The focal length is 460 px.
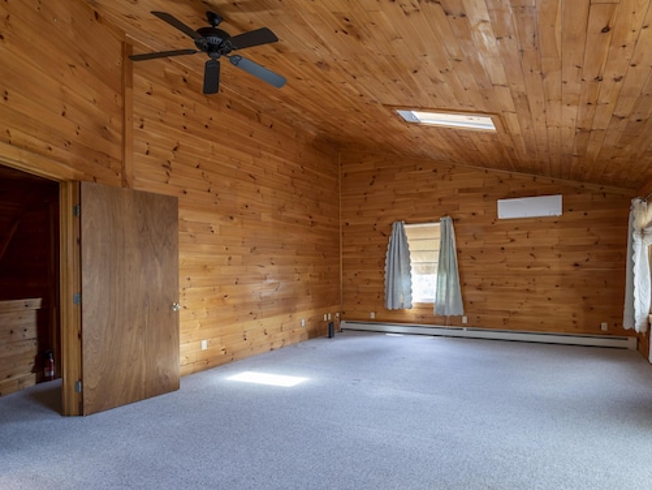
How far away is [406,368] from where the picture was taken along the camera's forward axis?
5.16 meters

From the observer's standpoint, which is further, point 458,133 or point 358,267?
point 358,267

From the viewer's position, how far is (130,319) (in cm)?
414

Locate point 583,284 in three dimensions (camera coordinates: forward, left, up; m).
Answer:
(6.42, -3.71, -0.57)

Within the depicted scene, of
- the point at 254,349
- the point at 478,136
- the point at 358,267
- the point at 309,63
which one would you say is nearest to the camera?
the point at 309,63

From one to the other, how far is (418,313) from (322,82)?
4.38 metres

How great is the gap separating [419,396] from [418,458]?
51.0 inches

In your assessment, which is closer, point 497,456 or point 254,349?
point 497,456

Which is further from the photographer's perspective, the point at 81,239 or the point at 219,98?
the point at 219,98

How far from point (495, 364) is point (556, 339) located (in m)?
1.83

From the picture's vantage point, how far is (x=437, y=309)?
724 cm

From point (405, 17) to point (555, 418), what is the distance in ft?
9.99

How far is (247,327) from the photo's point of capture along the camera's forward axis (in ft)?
19.7

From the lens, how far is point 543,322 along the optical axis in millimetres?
6674

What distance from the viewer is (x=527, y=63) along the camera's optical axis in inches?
109

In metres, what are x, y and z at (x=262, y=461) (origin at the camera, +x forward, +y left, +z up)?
(2.83, 0.38, -1.31)

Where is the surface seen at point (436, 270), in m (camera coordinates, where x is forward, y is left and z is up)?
(7.51, -1.83, -0.42)

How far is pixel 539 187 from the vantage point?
6.70 meters

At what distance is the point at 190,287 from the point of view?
5152 millimetres

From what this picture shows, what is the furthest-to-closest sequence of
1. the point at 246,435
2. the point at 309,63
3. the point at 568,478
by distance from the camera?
the point at 309,63 → the point at 246,435 → the point at 568,478

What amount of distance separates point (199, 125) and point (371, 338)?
13.2 feet

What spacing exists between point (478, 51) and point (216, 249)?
147 inches

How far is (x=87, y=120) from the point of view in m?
4.04
